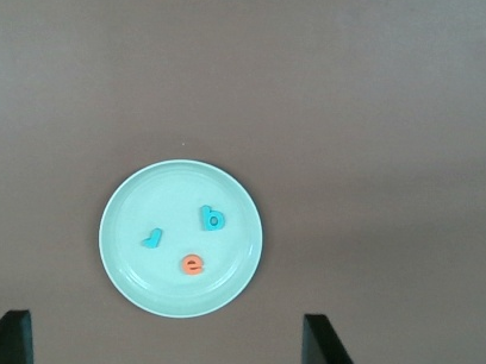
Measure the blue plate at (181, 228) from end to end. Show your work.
Real span ≈ 19.7 cm
Edges: (99, 239), (261, 239)
Apparent span = 261 − 99 = 162 px
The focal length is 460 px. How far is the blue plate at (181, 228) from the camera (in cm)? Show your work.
Depth = focal length × real span ÷ apparent span = 460 × 19.7 ÷ 162 = 55.9 cm
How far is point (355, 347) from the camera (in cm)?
60.8
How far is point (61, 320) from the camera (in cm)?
59.4
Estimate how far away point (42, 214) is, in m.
0.58
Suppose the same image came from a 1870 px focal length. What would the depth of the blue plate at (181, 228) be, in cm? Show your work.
Depth = focal length × real span ÷ apparent span = 1870 × 19.7 ÷ 162 = 227.4 cm
